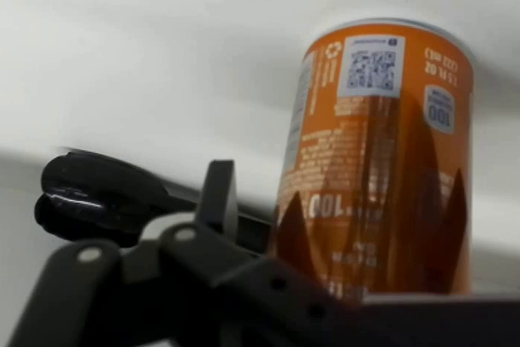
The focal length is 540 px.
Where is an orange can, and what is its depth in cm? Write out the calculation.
Location: (373, 152)
Edge pixels: (285, 156), (470, 164)
Size in pixels = sqrt((470 - 285)^2 + (164 - 156)^2) = 185 px
Actual size: about 5.4 cm
Distance = focal length * actual size / size in pixels = 540 * 5.4 / 185 = 15.8 cm
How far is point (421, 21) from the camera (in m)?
0.165
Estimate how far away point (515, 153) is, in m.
0.225
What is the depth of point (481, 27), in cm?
16.2
